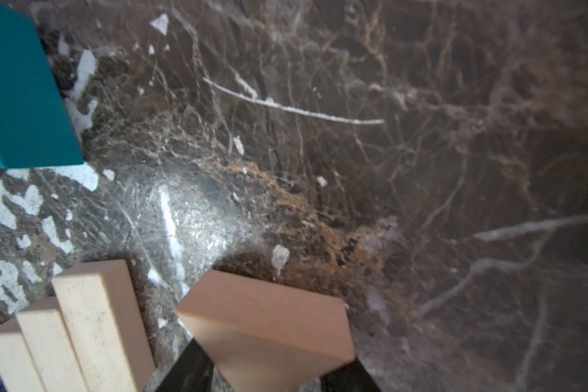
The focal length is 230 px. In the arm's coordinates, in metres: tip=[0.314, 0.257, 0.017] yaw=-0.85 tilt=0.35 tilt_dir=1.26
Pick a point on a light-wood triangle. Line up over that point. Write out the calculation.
Light-wood triangle: pixel (268, 326)
Where the gripper would land: (266, 333)
Offset right in the picture ≈ 0.005 m
Offset up in the picture ≈ 0.017 m
Picture right, in the arm's axes = (cos(yaw), sin(yaw)) = (cos(-0.85), sin(-0.85)) = (0.660, -0.751)
Picture up, in the arm's axes = (-sin(yaw), cos(yaw)) = (0.751, 0.660)
Move = offset right · picture right + offset up · picture up = 0.005 · (0.660, -0.751) + 0.017 · (0.751, 0.660) = (0.016, 0.007) m
Target = tip + move = (0.314, 0.257) + (0.016, 0.007) = (0.330, 0.264) m
Length of the move = √(0.016² + 0.007²) = 0.017 m
Lined up before the move (within 0.02 m)? 0.017 < 0.02, so yes
